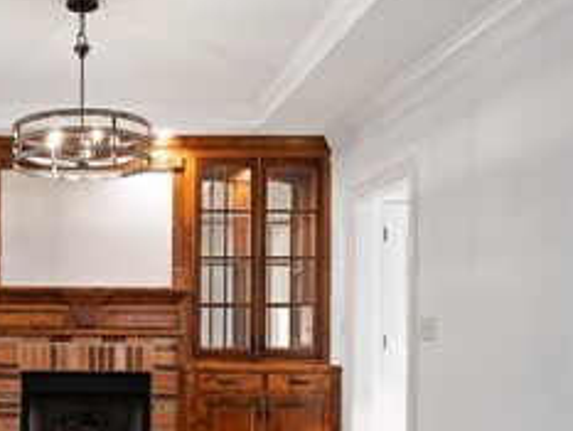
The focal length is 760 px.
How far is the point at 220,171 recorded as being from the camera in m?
6.16

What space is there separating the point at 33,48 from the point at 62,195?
168cm

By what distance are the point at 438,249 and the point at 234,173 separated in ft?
6.90

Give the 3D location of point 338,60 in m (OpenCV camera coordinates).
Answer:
(0.24, -0.84, 4.58)

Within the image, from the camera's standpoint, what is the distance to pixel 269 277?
6.11 meters

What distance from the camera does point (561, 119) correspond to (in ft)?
11.8

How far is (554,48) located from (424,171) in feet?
4.06

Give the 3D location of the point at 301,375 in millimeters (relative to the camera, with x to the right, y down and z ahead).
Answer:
(101, 1213, 5830)

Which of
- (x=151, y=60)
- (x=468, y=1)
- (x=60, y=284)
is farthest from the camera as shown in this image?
(x=60, y=284)

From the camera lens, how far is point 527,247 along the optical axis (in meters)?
3.74

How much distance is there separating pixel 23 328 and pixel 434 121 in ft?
10.4

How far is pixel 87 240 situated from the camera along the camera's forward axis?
5793 millimetres

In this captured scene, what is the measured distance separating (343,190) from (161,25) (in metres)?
2.28

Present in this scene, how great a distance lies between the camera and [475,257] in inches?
164

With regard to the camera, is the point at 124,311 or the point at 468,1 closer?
the point at 468,1

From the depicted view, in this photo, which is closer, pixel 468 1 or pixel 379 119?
pixel 468 1

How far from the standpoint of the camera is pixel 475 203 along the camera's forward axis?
13.8 feet

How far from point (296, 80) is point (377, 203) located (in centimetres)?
142

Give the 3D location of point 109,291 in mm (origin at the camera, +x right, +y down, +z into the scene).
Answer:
(-1336, 568, 5642)

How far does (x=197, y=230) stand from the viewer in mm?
6007

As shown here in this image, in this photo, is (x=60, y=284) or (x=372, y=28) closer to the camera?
(x=372, y=28)

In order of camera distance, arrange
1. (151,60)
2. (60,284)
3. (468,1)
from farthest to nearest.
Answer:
(60,284) → (151,60) → (468,1)

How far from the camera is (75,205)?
5.81 m
